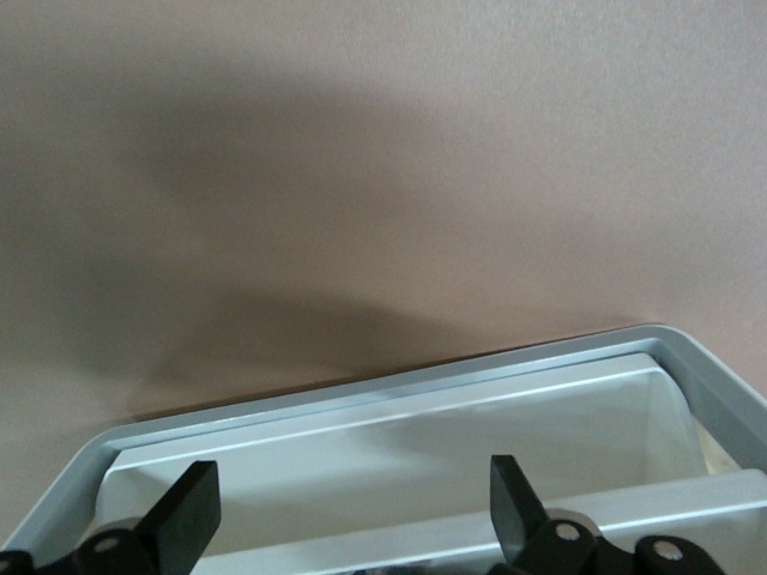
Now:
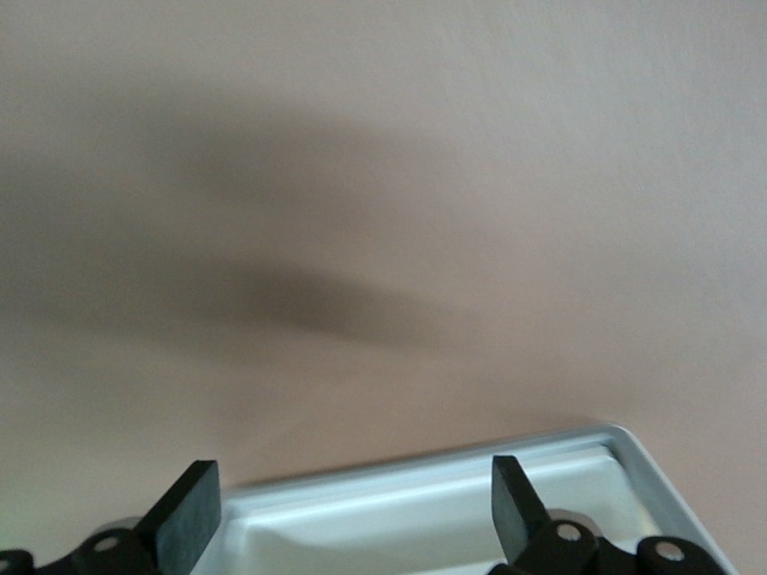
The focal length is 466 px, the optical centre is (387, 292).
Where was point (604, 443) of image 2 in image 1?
[647, 350]
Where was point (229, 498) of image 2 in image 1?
[101, 433]
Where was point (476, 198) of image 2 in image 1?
out of view
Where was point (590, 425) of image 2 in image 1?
[625, 326]
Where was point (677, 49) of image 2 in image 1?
out of view
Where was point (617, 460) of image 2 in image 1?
[665, 369]
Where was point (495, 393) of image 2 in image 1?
[485, 273]
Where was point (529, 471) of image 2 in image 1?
[534, 388]
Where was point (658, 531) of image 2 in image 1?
[744, 473]
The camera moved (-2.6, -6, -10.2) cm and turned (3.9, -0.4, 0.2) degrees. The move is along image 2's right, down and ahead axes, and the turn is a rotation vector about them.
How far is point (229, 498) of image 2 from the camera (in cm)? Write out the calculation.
In image 1: (101, 433)
Lens distortion: small
Corrected for the turn = (101, 433) rotated by (-3.9, 0.4, -0.2) degrees = (99, 469)
Parallax in x = 99 - 229 = -130 px
Pixels from centre = 99 - 387 = -288 px
Depth = (focal length · move right - pixels from centre · move ahead) / parallax = (466 · (-2.6) - (-288) · (-10.2)) / (-130) = (-1211.6 - 2937.6) / (-130) = -4149.2 / (-130) = 31.9 cm
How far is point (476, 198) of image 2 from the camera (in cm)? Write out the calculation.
In image 1: out of view, so can't triangulate
Depth ≈ 24.6 cm
